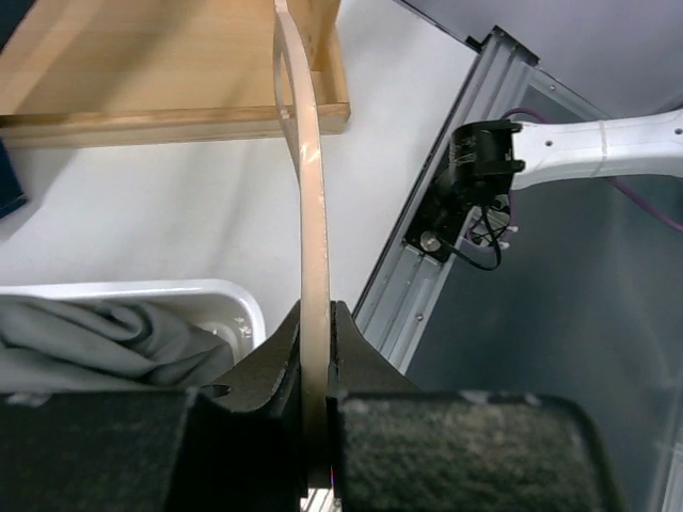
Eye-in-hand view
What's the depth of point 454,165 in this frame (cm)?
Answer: about 49 cm
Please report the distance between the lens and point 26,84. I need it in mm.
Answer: about 502 mm
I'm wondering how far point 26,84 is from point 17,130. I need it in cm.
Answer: about 9 cm
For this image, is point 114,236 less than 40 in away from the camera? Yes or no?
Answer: yes
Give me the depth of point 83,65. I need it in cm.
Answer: about 52 cm
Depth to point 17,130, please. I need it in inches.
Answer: about 18 in
